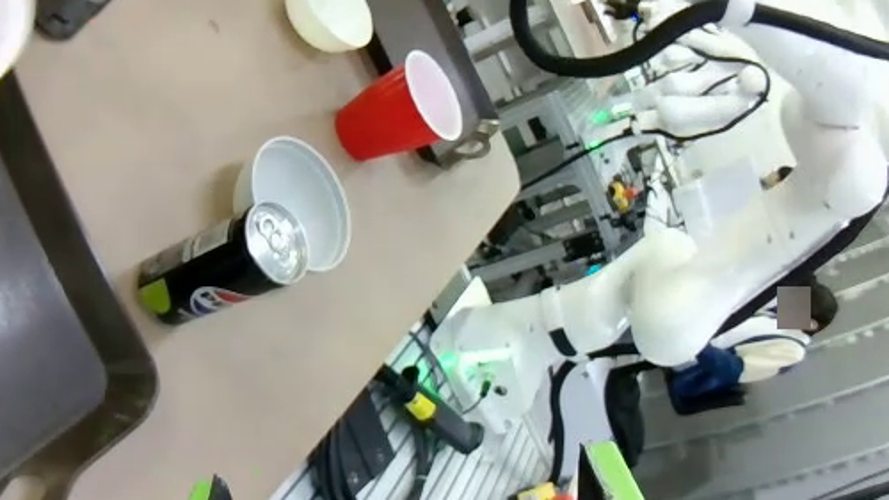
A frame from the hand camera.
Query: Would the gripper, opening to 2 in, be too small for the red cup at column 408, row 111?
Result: Yep
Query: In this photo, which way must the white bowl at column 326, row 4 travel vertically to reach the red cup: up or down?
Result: Down
